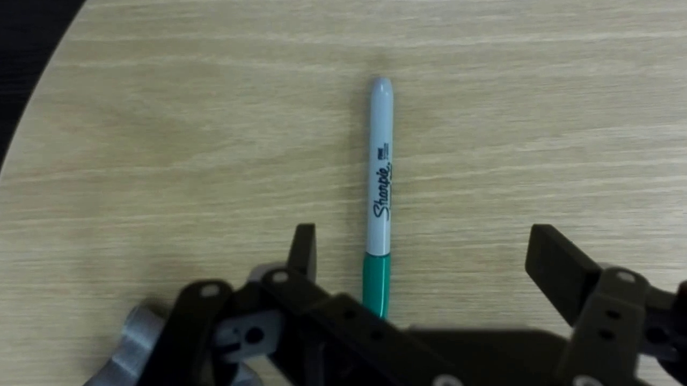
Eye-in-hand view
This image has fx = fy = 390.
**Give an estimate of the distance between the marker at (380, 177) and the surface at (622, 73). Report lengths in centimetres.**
11.8 cm

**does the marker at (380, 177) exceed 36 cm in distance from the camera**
No.

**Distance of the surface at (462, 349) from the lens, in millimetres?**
The surface at (462, 349) sits about 88 mm away.

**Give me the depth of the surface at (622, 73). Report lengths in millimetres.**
Somewhere near 178 mm.

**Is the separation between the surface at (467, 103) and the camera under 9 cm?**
No.

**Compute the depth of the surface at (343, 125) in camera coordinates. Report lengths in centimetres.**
Estimated at 19.4 cm.

